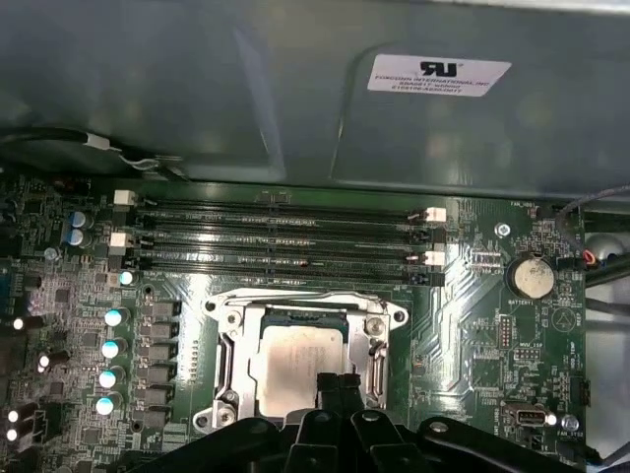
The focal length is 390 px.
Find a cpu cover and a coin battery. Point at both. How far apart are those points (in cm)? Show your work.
Cpu cover: at (233, 347), depth ≈ 18.8 cm
Coin battery: at (532, 277), depth ≈ 19.3 cm
Offset across the image ≈ 15.1 cm
Depth offset = 19.3 − 18.8 = 0.5 cm
Total distance = √(offset across the image² + depth offset²) = √(15.1² + 0.5²) = 15.1 cm
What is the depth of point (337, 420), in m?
0.108
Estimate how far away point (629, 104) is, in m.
0.099
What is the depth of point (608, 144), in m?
0.126
